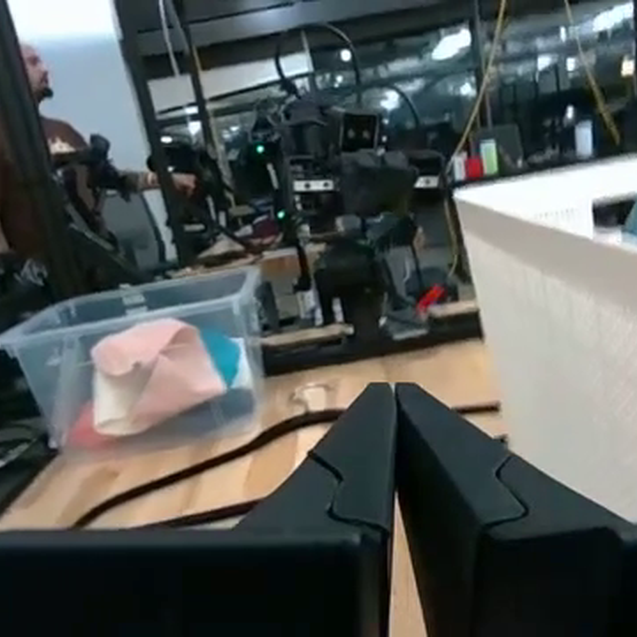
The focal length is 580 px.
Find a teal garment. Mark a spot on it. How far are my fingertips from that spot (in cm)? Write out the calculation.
Where the fingertips would meet: pixel (405, 410), depth ~ 10.9 cm
Teal garment: pixel (223, 351), depth ~ 58.1 cm
Ahead = object depth - fingertip depth = 58.1 - 10.9 = 47.2 cm
Right of the fingertips ~ -13.8 cm
Down from the fingertips ~ 2.0 cm
Distance = sqrt(ahead**2 + right**2 + down**2) = sqrt(47.2**2 + (-13.8)**2 + 2.0**2) = 49.2 cm
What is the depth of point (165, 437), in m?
0.60
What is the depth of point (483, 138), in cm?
437.0
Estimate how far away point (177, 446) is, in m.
0.60
